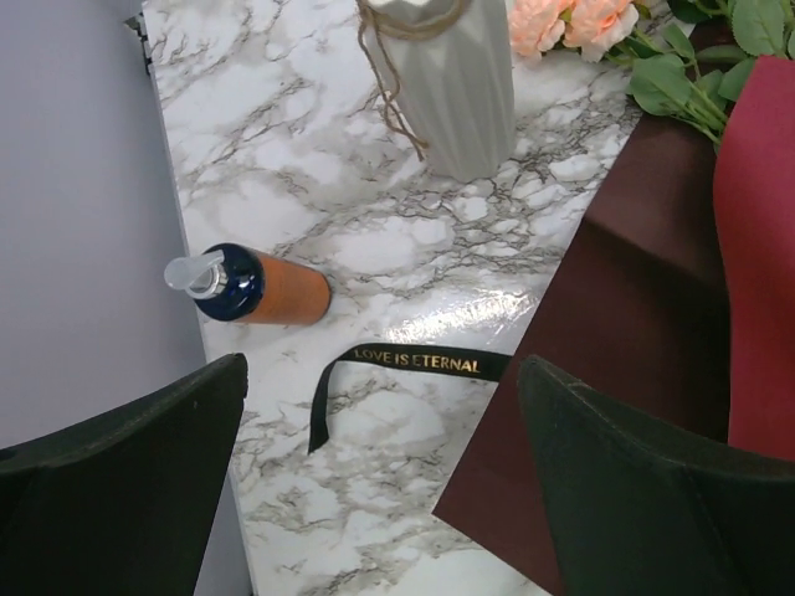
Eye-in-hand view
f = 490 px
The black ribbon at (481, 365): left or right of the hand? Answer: right
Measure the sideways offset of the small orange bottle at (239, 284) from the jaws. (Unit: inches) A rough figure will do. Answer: left: 4
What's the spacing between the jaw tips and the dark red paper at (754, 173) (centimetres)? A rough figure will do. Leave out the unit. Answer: 33
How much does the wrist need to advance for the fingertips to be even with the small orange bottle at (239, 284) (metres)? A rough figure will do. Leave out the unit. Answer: 0.14
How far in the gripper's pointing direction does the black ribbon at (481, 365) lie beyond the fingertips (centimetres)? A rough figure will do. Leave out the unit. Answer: 15
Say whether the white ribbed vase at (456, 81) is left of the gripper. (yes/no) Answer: No
